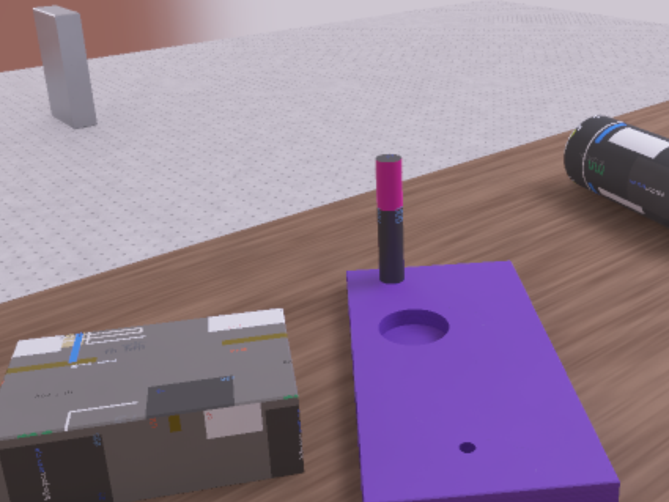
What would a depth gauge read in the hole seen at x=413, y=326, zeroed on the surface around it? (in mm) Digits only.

9

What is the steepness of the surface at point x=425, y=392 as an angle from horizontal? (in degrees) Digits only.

0

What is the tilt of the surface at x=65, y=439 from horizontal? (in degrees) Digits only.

89

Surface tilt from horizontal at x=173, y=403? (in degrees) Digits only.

1

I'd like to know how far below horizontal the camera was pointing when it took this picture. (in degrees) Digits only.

25

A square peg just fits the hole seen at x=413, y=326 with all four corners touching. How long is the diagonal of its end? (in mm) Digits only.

35

